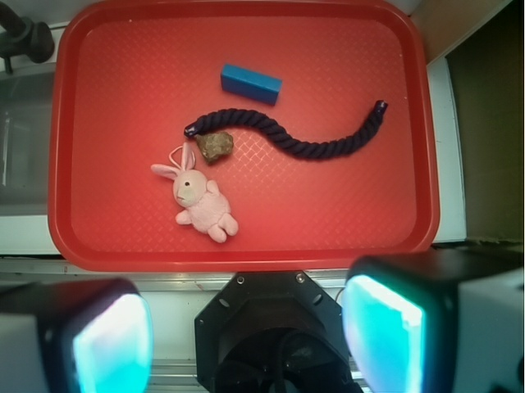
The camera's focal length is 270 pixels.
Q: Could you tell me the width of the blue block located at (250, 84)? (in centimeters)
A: 2.7 cm
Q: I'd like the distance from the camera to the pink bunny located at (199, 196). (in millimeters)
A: 254 mm
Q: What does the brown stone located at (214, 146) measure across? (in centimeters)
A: 3.4 cm
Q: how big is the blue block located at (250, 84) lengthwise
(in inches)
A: 2.3 in
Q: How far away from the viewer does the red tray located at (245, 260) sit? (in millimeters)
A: 267 mm
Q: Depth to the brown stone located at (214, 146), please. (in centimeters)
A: 26.7 cm
